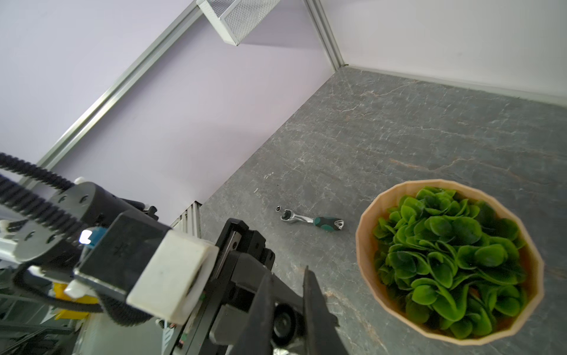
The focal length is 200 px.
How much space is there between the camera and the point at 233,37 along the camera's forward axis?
447mm

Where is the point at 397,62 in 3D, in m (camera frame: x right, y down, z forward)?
(0.288, -0.266, 0.521)

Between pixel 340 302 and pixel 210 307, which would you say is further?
pixel 340 302

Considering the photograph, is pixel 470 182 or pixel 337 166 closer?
pixel 470 182

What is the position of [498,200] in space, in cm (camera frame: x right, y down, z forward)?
(28.8, 3.8, 27.1)

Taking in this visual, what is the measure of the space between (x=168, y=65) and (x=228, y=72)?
0.160 m

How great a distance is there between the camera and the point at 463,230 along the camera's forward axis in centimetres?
17.8

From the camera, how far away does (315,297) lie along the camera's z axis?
0.245 ft

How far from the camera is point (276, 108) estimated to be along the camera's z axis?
712 mm

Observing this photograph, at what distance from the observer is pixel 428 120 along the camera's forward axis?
39.6 centimetres

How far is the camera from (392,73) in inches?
20.97

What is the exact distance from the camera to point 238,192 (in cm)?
63.9

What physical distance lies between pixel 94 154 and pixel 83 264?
67.9 cm

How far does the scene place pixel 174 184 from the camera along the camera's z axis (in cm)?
69.5

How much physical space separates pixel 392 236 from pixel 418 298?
0.209 feet

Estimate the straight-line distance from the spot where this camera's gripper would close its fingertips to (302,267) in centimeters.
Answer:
31.1

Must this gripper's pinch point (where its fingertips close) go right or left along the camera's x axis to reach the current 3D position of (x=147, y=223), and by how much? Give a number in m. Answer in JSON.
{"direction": "left", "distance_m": 0.065}

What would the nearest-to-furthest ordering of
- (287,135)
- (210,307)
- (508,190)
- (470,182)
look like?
(210,307) < (508,190) < (470,182) < (287,135)

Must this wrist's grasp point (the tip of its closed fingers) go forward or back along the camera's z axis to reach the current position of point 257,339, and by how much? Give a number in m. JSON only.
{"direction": "back", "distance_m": 0.036}

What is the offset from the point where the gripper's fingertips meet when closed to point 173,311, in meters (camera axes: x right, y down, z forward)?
(-0.045, 0.003, -0.014)

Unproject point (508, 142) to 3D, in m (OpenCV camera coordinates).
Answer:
(0.334, -0.039, 0.300)

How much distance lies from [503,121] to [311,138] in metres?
0.381

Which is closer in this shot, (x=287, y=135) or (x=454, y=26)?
(x=454, y=26)

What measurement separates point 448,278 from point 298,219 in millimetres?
289

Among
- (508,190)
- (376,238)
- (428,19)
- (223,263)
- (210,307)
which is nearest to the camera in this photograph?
(210,307)

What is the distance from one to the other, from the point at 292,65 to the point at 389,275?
2.110 feet

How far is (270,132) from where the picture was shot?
742 mm
